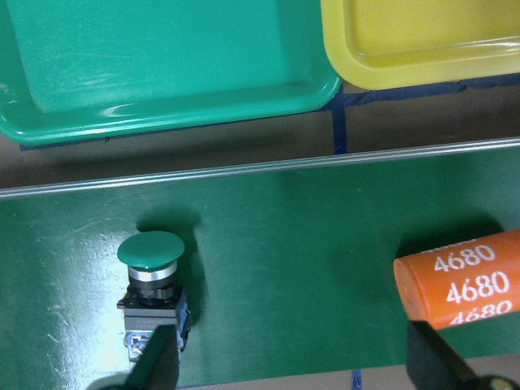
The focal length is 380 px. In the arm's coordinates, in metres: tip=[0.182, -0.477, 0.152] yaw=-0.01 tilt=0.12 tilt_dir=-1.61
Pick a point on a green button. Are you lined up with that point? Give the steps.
Green button: pixel (150, 249)
Where the gripper would land: (281, 257)
Error right in the image ≈ -0.079 m
Error up in the image ≈ 0.013 m
Image right, in the arm's axes = (cos(yaw), sin(yaw)) = (cos(-0.01), sin(-0.01)) = (1.000, -0.010)
Image up, in the arm's axes = (-sin(yaw), cos(yaw)) = (0.010, 1.000)
Move = error right × image right + error up × image up = -0.079 × (1.000, -0.010) + 0.013 × (0.010, 1.000) = (-0.079, 0.014) m
New position = tip + move = (0.182, -0.477) + (-0.079, 0.014) = (0.103, -0.463) m
Length of the move = √((-0.079)² + 0.014²) = 0.080 m
Lined up (within 0.02 m)? 0.080 ≥ 0.02, so no
